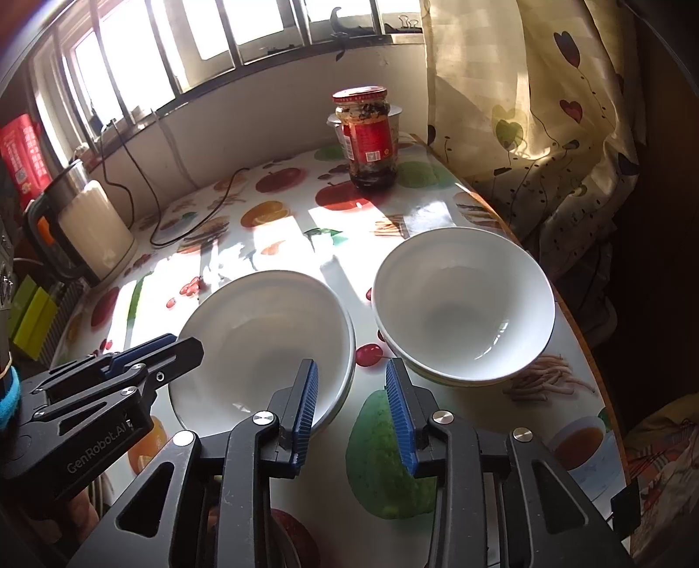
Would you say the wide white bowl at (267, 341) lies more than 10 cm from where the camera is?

yes

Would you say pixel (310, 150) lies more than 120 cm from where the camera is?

no

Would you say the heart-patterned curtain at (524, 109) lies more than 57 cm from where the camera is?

no

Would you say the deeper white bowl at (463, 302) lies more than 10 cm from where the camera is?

yes

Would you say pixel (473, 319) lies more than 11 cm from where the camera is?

yes

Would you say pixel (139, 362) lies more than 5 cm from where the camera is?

yes

